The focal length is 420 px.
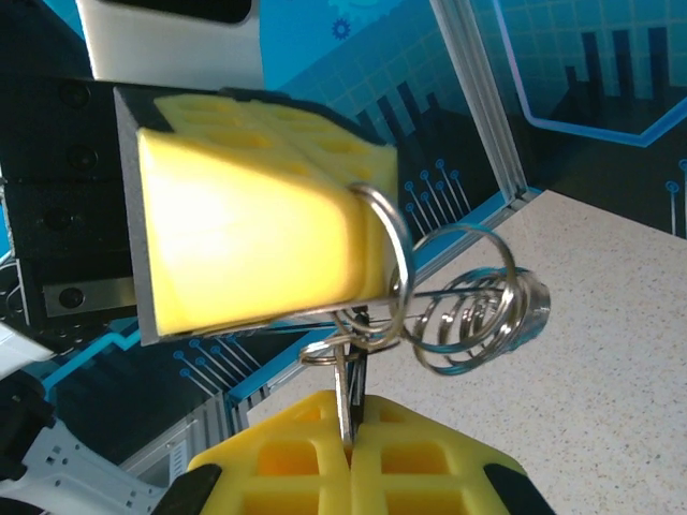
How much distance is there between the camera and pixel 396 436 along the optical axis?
7.2 cm

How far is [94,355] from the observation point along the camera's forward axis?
0.728m

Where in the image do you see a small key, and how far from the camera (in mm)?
[346, 398], 75 mm

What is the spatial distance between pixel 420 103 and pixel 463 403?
1.651ft

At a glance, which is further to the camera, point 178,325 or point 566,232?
point 566,232

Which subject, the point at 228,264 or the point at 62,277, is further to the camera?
the point at 62,277

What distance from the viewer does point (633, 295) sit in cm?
55.7

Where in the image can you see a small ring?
(335, 352)

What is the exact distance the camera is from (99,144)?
0.106 meters

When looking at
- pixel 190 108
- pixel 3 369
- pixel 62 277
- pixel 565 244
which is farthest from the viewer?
pixel 565 244

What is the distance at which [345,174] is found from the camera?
0.064m

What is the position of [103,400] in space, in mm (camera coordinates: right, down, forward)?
(-446, 257, 769)

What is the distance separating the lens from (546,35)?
573 millimetres

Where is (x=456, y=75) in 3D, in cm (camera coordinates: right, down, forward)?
(19.7, -32.9, 73.8)

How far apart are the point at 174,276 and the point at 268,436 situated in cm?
3.2

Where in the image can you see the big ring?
(392, 259)

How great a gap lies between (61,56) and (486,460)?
0.630ft

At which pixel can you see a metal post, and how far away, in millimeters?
[483,97], 750 millimeters

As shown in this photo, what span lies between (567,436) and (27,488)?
1.806 ft

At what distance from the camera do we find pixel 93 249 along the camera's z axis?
111mm

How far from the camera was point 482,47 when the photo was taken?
2.295 feet
